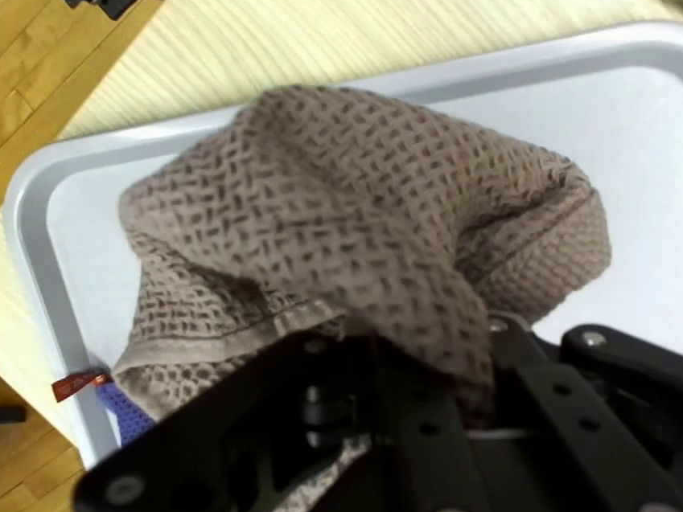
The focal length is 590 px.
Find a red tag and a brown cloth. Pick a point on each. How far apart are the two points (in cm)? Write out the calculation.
Red tag: pixel (63, 387), depth: about 37.6 cm
Brown cloth: pixel (360, 210), depth: about 12.8 cm
Difference in the image plane: about 19.6 cm
Depth difference = 37.6 - 12.8 = 24.8 cm
Total distance = sqrt(difference in the image plane^2 + depth difference^2) = sqrt(19.6^2 + 24.8^2) = 31.6 cm
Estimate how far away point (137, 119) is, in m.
0.346
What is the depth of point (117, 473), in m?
0.086
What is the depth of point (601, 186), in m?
0.307
